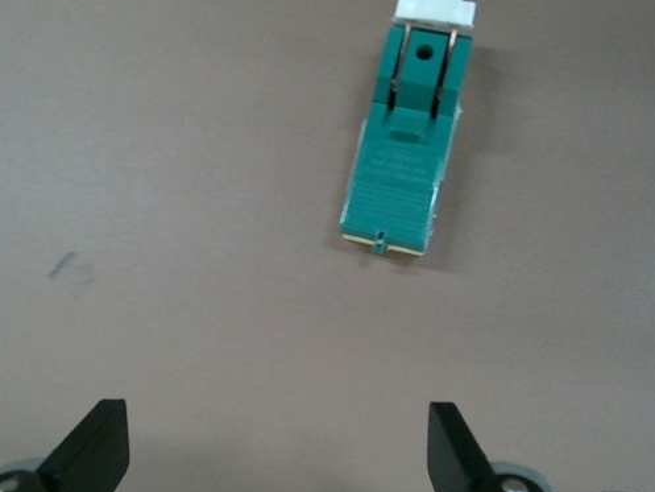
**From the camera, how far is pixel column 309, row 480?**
10.2 inches

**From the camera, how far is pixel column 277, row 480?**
10.2 inches

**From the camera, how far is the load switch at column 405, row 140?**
10.1 inches

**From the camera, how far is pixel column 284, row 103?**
11.8 inches

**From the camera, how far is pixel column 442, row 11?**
9.8 inches

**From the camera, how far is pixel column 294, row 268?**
11.0 inches

